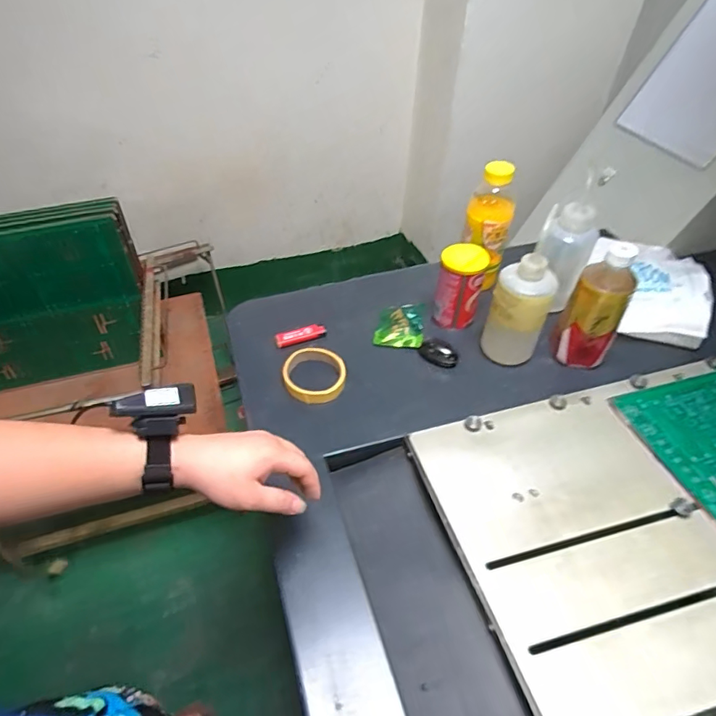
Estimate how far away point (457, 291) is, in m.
0.710
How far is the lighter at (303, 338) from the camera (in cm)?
77.2
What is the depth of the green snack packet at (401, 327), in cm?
78.2
